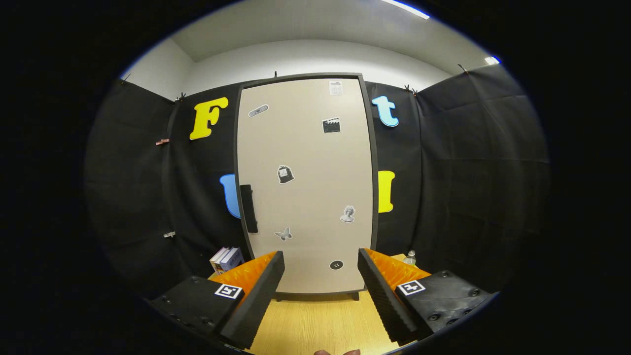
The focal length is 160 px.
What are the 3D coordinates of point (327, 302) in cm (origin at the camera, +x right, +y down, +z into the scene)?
(3.1, 54.8, 48.3)

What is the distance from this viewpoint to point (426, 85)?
98.5cm

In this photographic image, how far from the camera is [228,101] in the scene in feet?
2.90

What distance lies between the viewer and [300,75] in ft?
1.17

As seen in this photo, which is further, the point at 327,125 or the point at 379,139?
the point at 379,139

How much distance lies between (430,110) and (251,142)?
1.09 m

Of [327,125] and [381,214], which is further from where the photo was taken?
[381,214]

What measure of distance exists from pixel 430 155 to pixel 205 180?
150.0 centimetres

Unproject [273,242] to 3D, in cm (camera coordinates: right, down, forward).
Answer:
(-12.7, 18.4, 40.7)

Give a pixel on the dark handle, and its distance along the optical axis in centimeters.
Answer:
[248, 208], 39.2 centimeters

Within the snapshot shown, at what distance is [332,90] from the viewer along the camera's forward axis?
14.50 inches

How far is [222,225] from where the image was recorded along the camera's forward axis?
36.06 inches

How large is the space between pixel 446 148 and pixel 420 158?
0.24 m

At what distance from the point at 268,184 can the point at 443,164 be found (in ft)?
3.12

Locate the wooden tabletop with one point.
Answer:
(316, 322)

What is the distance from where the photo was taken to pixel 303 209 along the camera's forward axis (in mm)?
398

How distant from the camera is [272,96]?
1.208 ft

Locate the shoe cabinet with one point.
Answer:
(305, 185)

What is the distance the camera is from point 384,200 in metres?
1.01

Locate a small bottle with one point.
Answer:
(409, 257)
